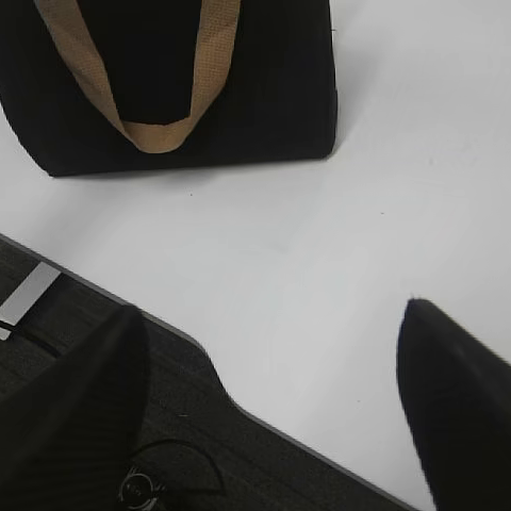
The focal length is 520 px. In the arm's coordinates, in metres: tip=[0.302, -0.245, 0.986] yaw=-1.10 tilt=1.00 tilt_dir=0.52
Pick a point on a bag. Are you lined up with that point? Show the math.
Bag: at (257, 96)
Where the gripper would land if lowered vertically: (297, 478)
Offset right in the image: about -0.016 m
Offset up in the image: about 0.230 m
Image right, in the arm's axes = (cos(yaw), sin(yaw)) = (cos(-1.10), sin(-1.10)) = (0.454, -0.891)
Image up, in the arm's axes = (-sin(yaw), cos(yaw)) = (0.891, 0.454)
Move = offset right * image right + offset up * image up = -0.016 * (0.454, -0.891) + 0.230 * (0.891, 0.454) = (0.198, 0.119) m
Target = tip + move = (0.302, -0.245) + (0.198, 0.119) = (0.500, -0.126) m
Distance to move = sqrt(0.198^2 + 0.119^2) = 0.231 m
Lined up (within 0.02 m)? 0.231 >= 0.02, so no
